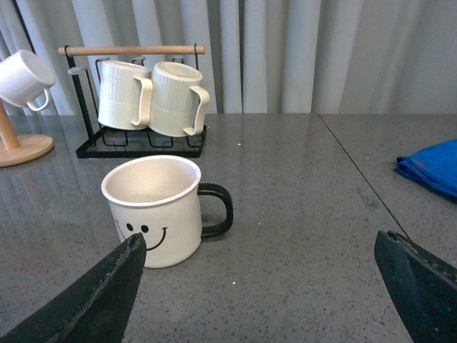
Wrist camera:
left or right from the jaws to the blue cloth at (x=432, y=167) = right
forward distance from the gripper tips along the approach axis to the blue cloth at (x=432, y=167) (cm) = 27.9
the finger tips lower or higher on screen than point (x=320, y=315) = higher
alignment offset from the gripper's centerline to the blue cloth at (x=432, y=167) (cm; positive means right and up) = [28.2, -12.3]
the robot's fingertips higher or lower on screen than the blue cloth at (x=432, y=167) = lower
